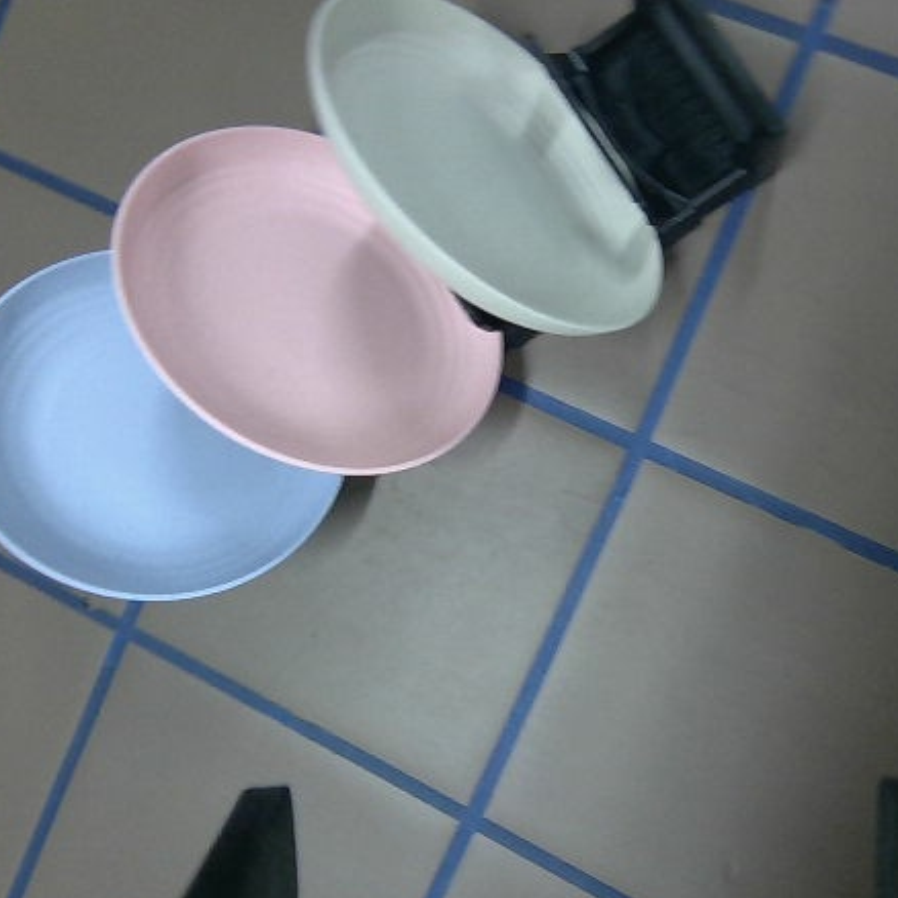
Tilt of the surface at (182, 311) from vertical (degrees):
18
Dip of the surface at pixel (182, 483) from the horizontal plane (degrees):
25
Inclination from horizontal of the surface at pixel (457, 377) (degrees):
27
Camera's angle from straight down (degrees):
14
